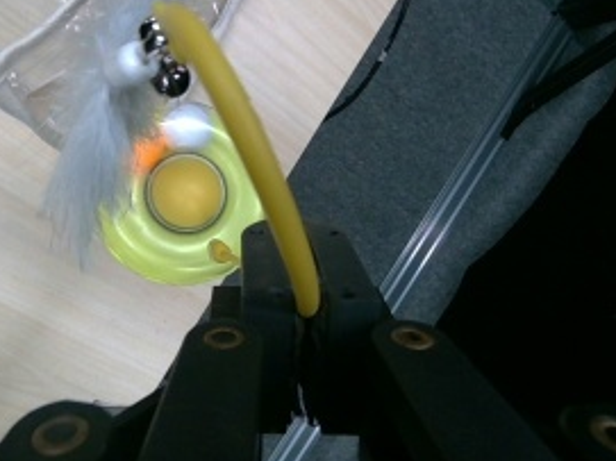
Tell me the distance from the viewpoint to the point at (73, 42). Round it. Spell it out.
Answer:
Thirty-six centimetres.
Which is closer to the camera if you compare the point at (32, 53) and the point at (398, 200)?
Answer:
The point at (32, 53).
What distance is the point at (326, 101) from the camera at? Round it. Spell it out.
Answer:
Forty-six centimetres.
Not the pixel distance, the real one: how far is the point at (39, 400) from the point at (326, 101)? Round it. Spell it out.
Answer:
Thirty-six centimetres.
